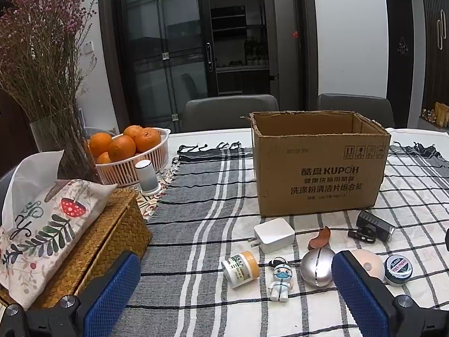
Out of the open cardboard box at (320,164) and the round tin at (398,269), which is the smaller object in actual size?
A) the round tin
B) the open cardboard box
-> A
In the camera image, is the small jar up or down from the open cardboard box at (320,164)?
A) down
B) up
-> A
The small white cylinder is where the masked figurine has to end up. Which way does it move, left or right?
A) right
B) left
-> B
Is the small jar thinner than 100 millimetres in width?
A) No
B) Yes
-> B
